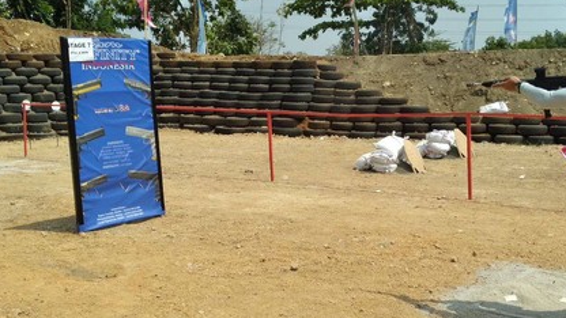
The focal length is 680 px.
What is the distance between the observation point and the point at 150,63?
269 inches

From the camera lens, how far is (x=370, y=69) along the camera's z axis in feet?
57.9

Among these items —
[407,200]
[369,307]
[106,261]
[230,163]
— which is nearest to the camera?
[369,307]

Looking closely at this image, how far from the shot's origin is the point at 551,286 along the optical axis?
4661 millimetres

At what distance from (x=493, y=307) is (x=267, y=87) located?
42.0ft

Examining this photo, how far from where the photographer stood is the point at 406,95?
16.7 meters

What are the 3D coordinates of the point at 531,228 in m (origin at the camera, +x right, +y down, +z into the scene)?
(2.38, 0.67, 6.36)

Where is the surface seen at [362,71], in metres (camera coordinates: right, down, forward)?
(2.08, -2.29, 17.70)

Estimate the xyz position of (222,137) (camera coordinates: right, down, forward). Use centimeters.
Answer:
(-136, -48, 1558)

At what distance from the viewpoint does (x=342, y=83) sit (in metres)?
16.1

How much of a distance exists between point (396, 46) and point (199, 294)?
105 feet

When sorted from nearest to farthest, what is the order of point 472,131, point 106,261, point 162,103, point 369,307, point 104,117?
1. point 369,307
2. point 106,261
3. point 104,117
4. point 472,131
5. point 162,103

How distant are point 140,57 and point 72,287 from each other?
2.68m

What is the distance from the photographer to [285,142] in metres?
14.7

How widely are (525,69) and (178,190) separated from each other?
417 inches

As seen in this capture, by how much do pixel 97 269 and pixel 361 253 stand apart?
2.05m

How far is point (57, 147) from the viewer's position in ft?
46.4

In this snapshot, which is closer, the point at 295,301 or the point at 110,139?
the point at 295,301

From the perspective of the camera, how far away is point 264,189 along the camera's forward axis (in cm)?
862

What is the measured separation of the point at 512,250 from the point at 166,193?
171 inches

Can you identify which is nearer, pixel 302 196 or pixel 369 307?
pixel 369 307

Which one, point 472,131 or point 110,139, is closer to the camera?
point 110,139

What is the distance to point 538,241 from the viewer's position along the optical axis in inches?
231
